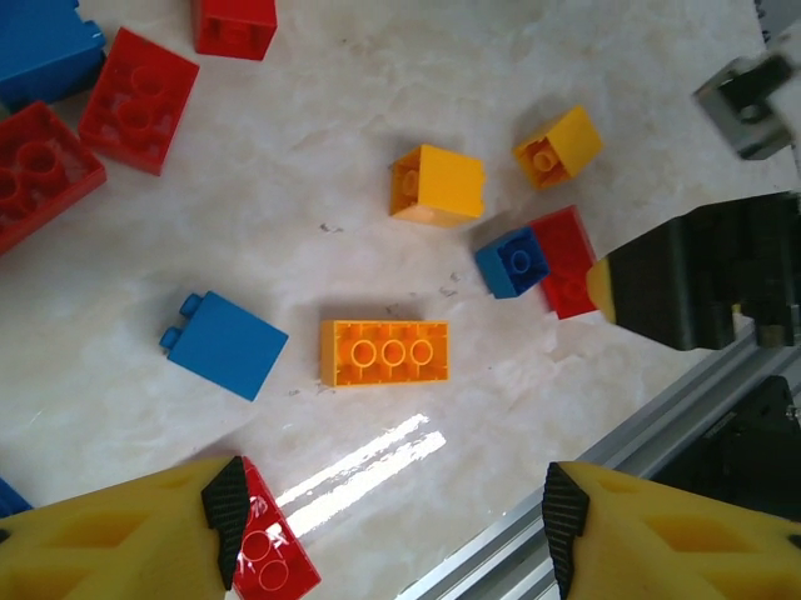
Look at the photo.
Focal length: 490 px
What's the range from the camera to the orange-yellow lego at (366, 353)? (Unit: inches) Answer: ~10 inches
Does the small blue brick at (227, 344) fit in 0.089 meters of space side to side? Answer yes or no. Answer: yes
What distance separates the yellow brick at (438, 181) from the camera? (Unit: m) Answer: ~0.25 meters
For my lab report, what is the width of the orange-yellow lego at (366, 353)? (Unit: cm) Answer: ~3 centimeters
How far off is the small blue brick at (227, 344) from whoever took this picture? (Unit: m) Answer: ~0.20 meters
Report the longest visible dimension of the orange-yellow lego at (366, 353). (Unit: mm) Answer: ~66 millimeters
